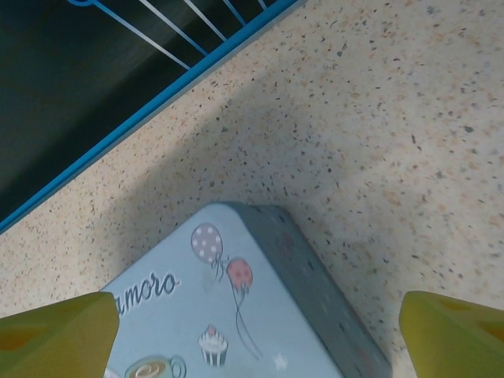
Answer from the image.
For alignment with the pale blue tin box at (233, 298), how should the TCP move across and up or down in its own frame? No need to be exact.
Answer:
10 mm left / 24 mm down.
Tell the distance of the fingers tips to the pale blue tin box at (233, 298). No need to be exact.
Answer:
Roughly 37 mm.
